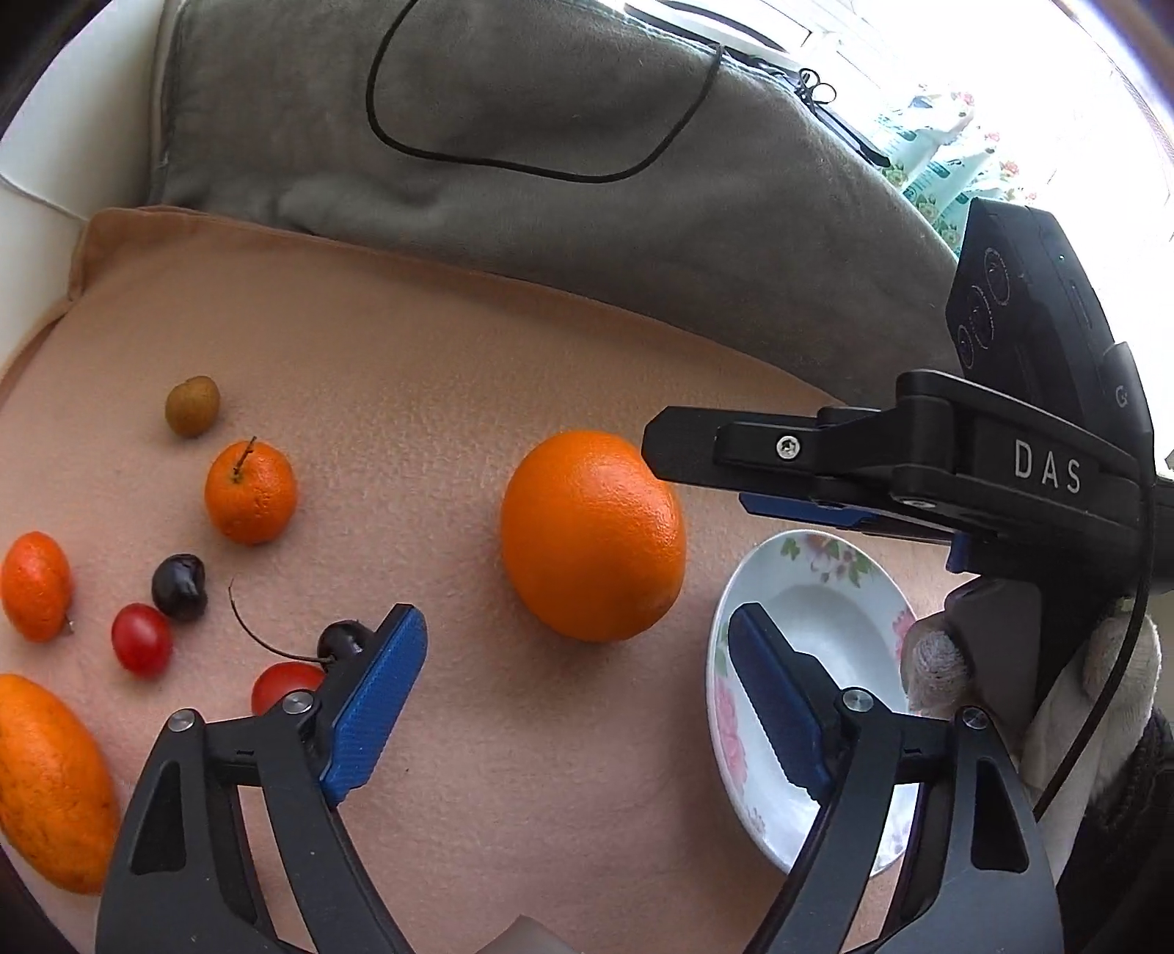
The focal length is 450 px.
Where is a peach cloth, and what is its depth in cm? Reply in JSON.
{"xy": [548, 780], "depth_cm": 13.3}
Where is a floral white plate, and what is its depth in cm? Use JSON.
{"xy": [837, 607], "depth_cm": 21.3}
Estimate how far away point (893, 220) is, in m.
0.20
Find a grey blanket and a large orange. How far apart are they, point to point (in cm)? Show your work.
Grey blanket: at (760, 240), depth ≈ 22.0 cm
Large orange: at (593, 534), depth ≈ 13.5 cm
Difference across the image ≈ 18.8 cm
Depth difference = 22.0 - 13.5 = 8.5 cm
Distance = √(difference across the image² + depth difference²) = √(18.8² + 8.5²) = 20.6 cm
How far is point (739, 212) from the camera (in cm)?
20.7
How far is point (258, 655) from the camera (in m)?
0.12
